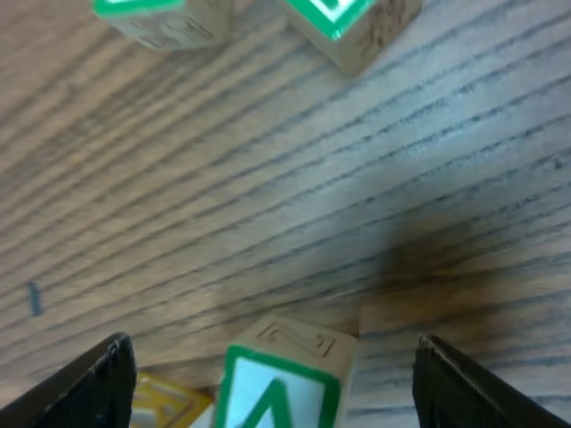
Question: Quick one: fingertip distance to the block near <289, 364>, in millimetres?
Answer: I'd put it at 8mm.

